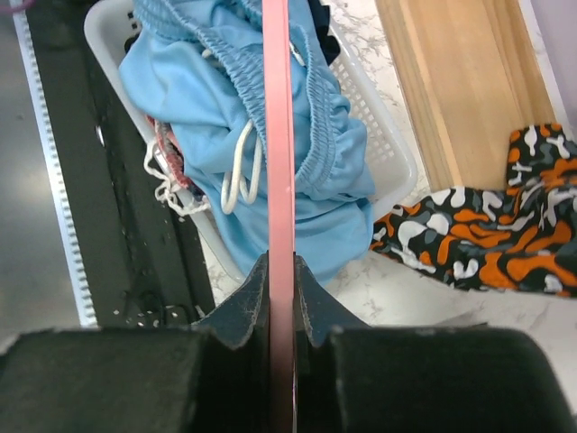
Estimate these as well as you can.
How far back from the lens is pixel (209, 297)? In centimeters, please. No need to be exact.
Close to 46 centimetres.
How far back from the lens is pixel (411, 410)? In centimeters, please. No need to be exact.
Close to 3 centimetres.
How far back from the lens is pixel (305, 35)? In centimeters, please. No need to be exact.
Close to 31 centimetres.
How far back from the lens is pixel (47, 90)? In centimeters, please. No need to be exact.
Close to 43 centimetres.
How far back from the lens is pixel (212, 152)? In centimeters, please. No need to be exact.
Close to 30 centimetres.
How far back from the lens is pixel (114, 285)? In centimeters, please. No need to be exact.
Close to 42 centimetres.
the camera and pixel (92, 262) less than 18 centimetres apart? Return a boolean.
False
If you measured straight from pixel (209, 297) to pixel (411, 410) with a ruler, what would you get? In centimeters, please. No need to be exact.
My estimate is 45 centimetres.
